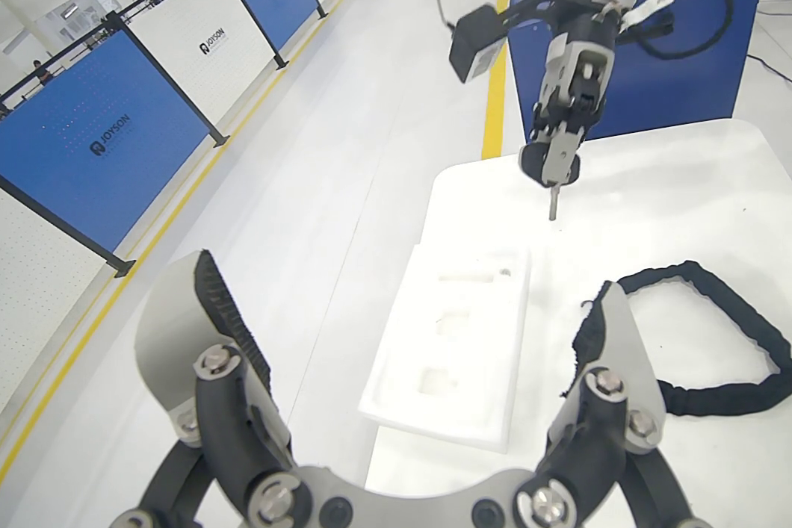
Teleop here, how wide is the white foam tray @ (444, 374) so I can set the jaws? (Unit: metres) about 0.20 metres
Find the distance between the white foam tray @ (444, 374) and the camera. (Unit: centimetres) about 49 centimetres
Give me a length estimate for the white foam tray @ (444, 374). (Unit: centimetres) about 29 centimetres
